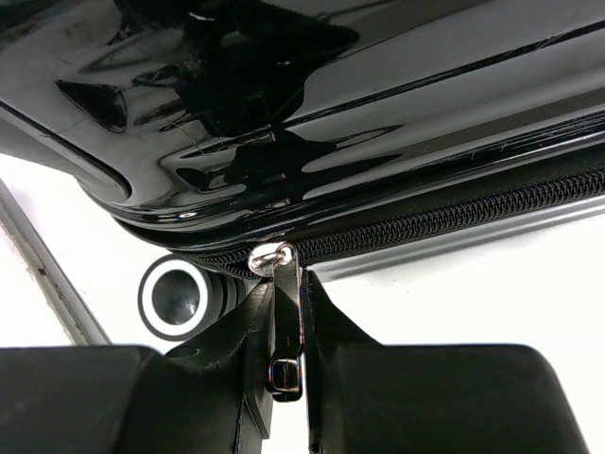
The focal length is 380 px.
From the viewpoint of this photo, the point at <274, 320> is 116 mm away.
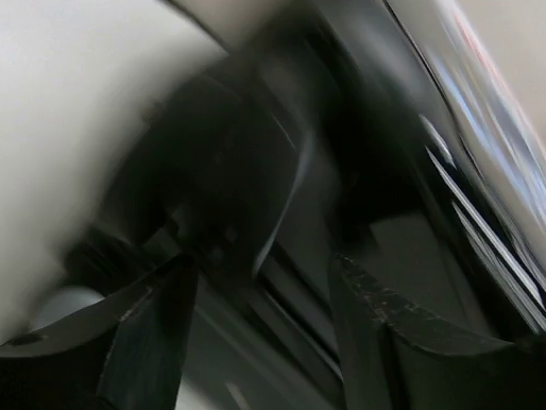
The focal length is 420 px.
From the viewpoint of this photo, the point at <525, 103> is 705 mm away.
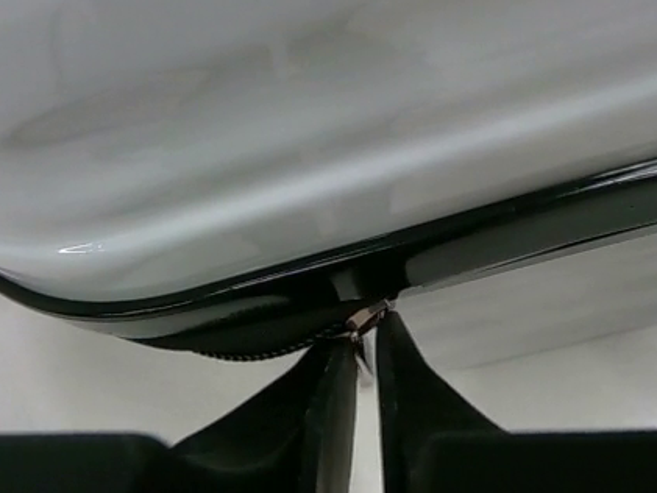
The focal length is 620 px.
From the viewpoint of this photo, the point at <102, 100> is 82 mm away.
